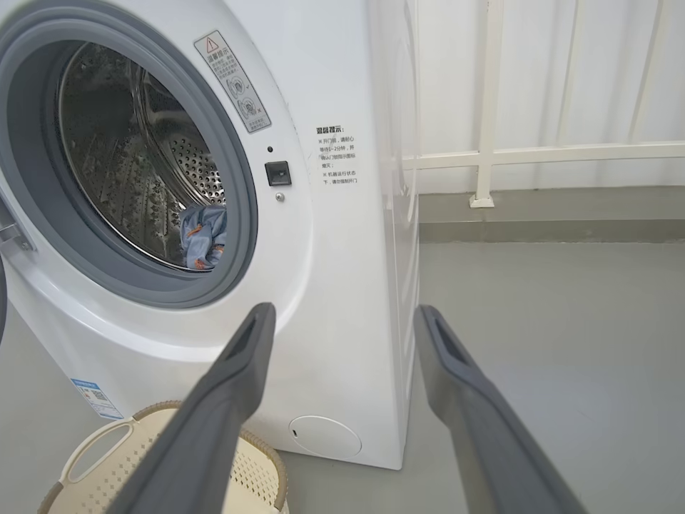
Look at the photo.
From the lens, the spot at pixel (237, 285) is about 405 mm away.
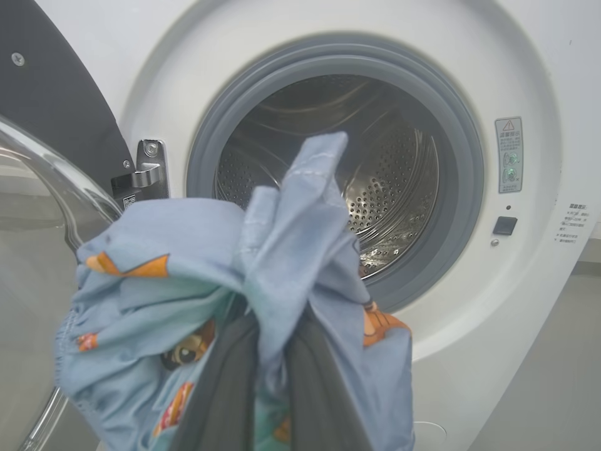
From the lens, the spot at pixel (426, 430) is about 482 mm away.
